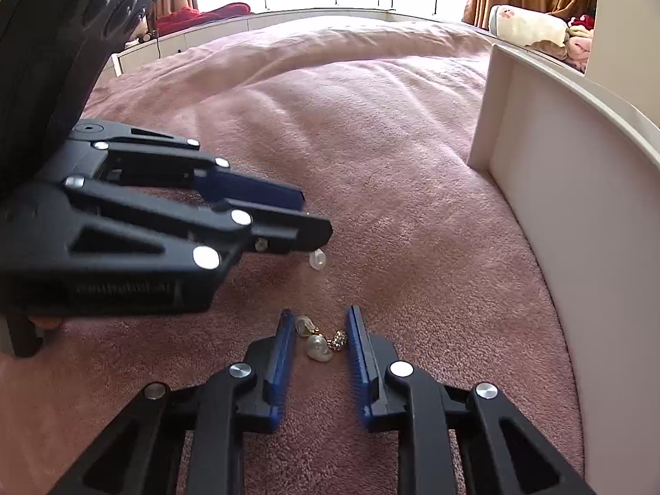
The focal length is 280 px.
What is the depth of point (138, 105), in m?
0.235
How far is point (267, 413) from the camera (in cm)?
6.5
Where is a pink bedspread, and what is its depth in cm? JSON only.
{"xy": [358, 111], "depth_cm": 20.8}
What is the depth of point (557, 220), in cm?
10.8
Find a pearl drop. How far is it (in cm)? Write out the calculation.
Location: (318, 350)
Edge pixels: (310, 335), (324, 362)
Size in the image = sqrt((324 - 310)**2 + (362 - 335)**2) = 30 px
Actual size ~ 1.2 cm
Depth = focal length * actual size / size in the image = 280 * 1.2 / 30 = 11.2 cm
